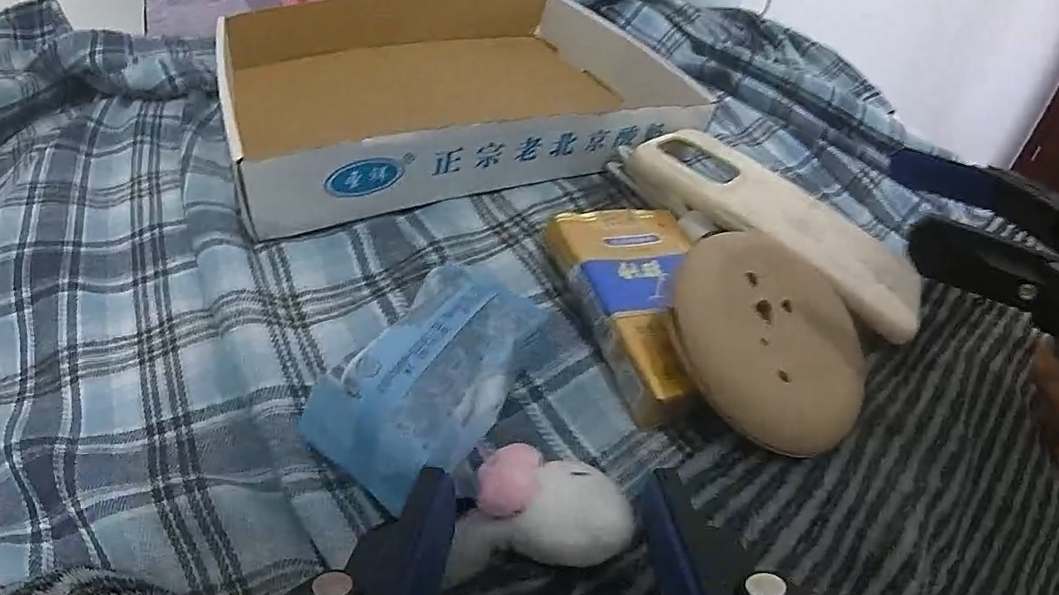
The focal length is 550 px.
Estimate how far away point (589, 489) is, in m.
0.115
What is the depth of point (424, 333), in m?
0.141
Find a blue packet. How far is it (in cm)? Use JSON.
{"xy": [423, 393], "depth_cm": 13.1}
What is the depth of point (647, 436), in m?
0.173
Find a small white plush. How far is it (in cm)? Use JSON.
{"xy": [560, 512], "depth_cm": 11.0}
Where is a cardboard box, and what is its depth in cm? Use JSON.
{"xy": [373, 105], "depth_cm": 26.7}
